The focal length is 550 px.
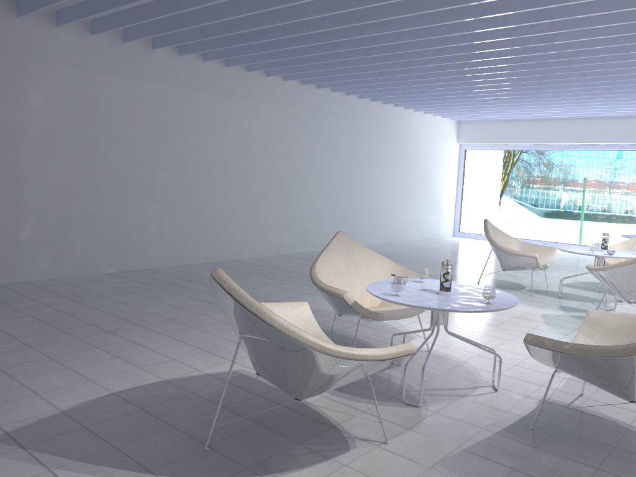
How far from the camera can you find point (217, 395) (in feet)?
9.25

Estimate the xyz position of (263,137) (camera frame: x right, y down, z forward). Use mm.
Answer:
(-747, -1372, 7487)

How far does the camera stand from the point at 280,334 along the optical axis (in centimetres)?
208

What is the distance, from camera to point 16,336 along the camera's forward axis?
3.62m

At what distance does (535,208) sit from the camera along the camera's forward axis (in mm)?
12471

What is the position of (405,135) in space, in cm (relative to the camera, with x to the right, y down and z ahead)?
(162, -191, 1017)

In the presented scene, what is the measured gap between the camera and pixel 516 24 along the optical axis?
4511 mm

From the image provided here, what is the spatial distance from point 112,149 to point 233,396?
12.9 feet

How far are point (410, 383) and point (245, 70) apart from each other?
5.21 m

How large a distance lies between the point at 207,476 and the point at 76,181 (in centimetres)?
435

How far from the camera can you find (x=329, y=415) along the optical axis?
2647 mm

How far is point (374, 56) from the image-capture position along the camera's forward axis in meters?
6.26

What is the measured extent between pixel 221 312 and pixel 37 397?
193cm

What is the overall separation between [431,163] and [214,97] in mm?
5479

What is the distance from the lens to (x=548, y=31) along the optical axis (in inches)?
184

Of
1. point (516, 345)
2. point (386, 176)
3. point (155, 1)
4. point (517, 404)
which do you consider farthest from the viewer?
point (386, 176)

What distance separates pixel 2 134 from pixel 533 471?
507cm

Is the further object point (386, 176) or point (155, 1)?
point (386, 176)

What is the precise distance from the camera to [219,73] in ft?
22.4

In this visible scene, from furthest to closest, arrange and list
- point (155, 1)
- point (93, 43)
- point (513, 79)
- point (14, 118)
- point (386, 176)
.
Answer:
point (386, 176) → point (513, 79) → point (93, 43) → point (14, 118) → point (155, 1)

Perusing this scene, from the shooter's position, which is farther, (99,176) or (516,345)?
(99,176)

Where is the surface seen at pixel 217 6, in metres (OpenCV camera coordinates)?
(-0.87, -2.02, 4.80)

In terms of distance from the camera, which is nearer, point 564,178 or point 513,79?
point 513,79
